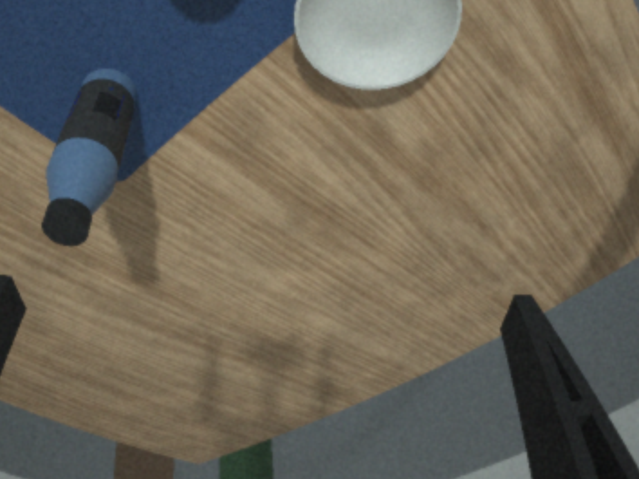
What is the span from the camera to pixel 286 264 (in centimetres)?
57.9

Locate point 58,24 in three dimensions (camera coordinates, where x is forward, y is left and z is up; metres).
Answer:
(0.338, 0.193, 0.158)

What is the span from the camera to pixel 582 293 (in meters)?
2.21

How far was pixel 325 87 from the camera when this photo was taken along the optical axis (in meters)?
0.41

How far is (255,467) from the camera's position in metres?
2.14

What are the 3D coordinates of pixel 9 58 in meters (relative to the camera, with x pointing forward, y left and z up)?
(0.351, 0.243, 0.139)

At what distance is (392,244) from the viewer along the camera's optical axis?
0.57m

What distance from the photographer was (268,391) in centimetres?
81.9

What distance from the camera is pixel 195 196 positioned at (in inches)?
19.21

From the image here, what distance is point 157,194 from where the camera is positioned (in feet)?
1.58
